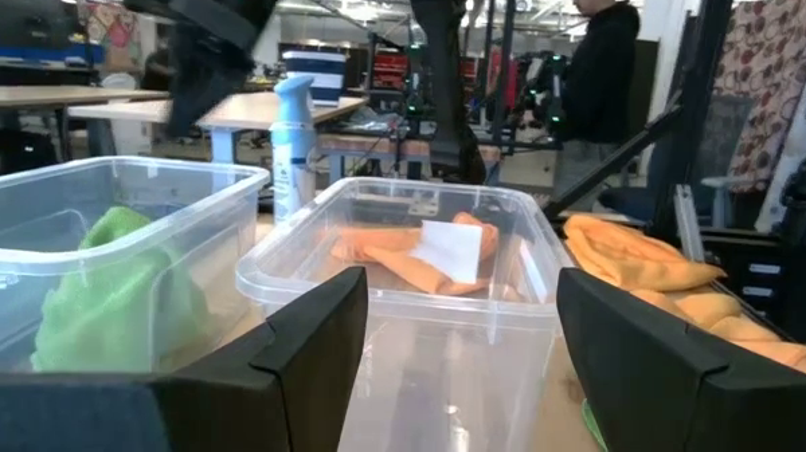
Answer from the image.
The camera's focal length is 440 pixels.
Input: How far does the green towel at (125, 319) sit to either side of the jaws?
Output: 20.4 cm left
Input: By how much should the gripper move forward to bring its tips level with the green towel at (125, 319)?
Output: About 13.8 cm
